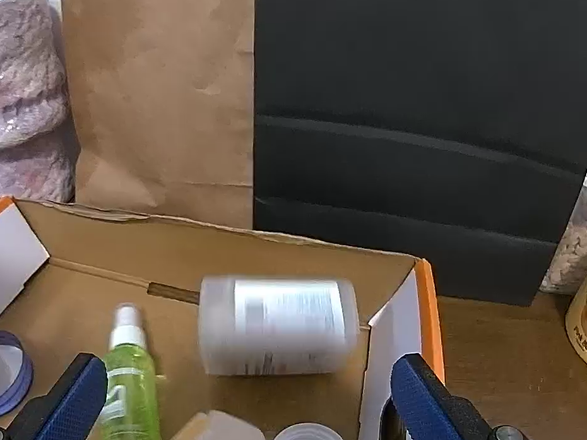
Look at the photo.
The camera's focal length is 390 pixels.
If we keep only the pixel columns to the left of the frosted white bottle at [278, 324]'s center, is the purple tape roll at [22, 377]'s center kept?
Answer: Yes.
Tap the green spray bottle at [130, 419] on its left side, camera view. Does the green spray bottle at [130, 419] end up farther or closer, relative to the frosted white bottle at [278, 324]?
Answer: Closer.
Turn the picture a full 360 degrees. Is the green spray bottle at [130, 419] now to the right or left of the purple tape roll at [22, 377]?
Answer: Right.
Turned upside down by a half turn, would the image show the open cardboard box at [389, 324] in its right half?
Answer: No.
